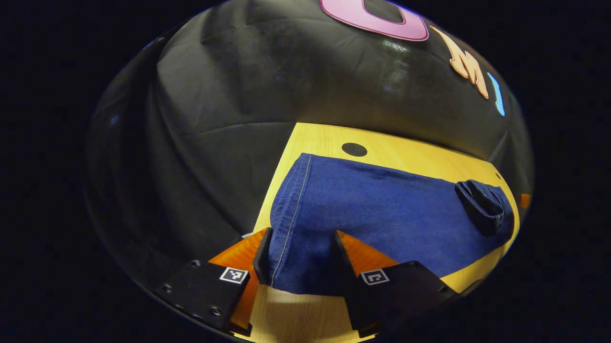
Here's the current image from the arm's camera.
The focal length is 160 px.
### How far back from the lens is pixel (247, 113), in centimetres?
approximately 35.1 cm

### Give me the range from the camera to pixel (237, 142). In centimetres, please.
approximately 39.1 cm

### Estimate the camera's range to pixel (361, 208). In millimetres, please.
approximately 180 mm

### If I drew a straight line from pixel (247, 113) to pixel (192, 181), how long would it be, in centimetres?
approximately 30.3 cm

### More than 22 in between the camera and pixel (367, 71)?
no

